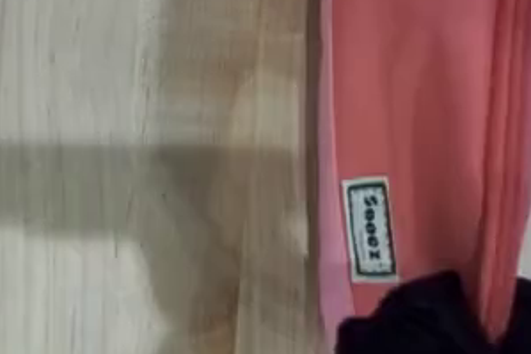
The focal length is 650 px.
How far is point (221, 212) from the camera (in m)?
0.254
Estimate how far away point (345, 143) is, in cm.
20.7
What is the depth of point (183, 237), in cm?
25.1
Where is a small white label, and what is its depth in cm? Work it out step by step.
Position in the image: (366, 191)
Edge pixels: (364, 178), (375, 282)
Apparent size = sqrt((375 - 364)**2 + (282 - 178)**2) = 105 px
Real size ~ 3.3 cm
Depth = focal length * real size / apparent size = 650 * 3.3 / 105 = 20.4 cm
